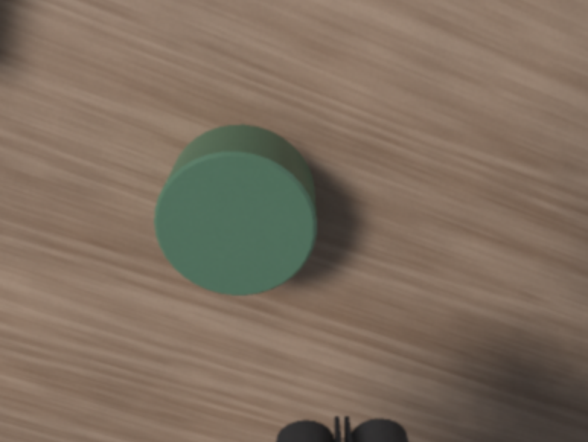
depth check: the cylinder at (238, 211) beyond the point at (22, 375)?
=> no
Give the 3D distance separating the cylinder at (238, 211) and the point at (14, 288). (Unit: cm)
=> 10.3 centimetres
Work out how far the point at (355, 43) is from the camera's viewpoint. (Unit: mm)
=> 176 millimetres
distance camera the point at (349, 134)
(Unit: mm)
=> 189 millimetres
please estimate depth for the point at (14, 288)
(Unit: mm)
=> 217 millimetres
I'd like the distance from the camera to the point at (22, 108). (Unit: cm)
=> 18.6 centimetres
